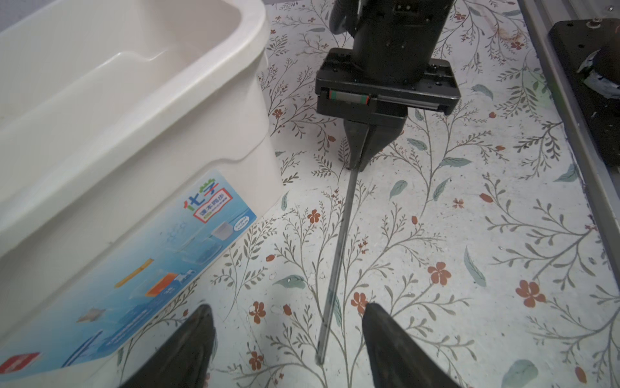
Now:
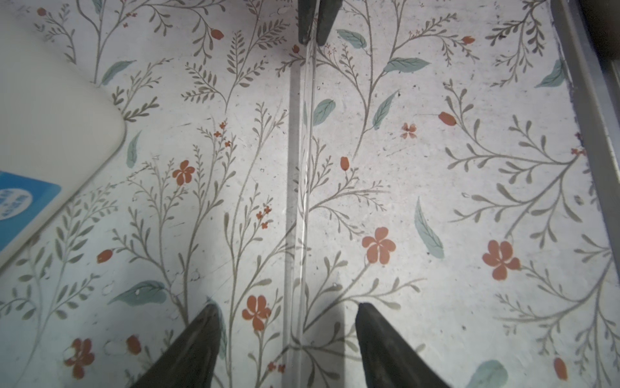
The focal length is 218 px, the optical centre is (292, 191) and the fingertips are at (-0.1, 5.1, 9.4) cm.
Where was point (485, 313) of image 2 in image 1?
[519, 327]
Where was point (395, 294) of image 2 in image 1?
[451, 305]
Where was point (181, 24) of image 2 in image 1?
[310, 132]
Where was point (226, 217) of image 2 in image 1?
[339, 244]
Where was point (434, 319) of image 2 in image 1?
[480, 325]
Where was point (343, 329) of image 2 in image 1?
[416, 321]
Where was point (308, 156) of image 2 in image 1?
[390, 213]
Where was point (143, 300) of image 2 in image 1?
[292, 285]
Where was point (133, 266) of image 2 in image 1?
[286, 266]
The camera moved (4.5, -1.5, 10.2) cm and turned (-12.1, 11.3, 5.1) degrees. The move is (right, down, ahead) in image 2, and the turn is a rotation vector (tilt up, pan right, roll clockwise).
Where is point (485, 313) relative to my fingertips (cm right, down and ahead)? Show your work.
Same point in image 1: (519, 327)
Lens distortion: small, but non-square pixels can throw off triangulation
Estimated depth ~ 10.9 cm
Right of the camera ~ 9.8 cm
Down from the camera ~ 5.7 cm
From the fingertips = (right, down, depth) - fingertips = (9.8, 5.7, 10.9) - (-0.1, 5.1, 9.4) = (9.9, 0.6, 1.5) cm
Between the fingers? no
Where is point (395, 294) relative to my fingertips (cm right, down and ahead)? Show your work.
Same point in image 1: (451, 305)
Lens distortion: small, but non-square pixels can throw off triangulation
Estimated depth ~ 11.4 cm
Right of the camera ~ 5.5 cm
Down from the camera ~ 5.0 cm
From the fingertips = (right, down, depth) - fingertips = (5.5, 5.0, 11.4) - (-0.1, 5.1, 9.4) = (5.6, -0.1, 2.0) cm
Between the fingers? no
